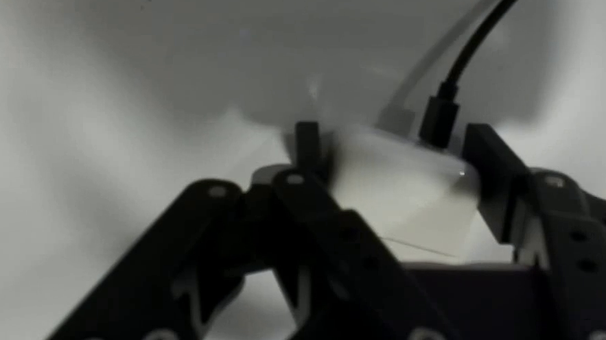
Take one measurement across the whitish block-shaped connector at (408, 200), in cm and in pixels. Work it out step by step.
True size ≈ 4.3 cm
Edges: (333, 173), (469, 222)
Size in pixels = √((469 − 333)² + (222 − 173)²) = 145 px
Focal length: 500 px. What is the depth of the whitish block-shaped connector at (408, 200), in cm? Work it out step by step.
Depth = focal length × true size ÷ size in pixels = 500 × 4.3 ÷ 145 = 14.8 cm
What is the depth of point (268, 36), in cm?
17.2
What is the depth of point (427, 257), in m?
0.154
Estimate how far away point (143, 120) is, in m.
0.176
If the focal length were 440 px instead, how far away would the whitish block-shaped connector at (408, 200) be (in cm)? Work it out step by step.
Depth = focal length × true size ÷ size in pixels = 440 × 4.3 ÷ 145 = 13.0 cm
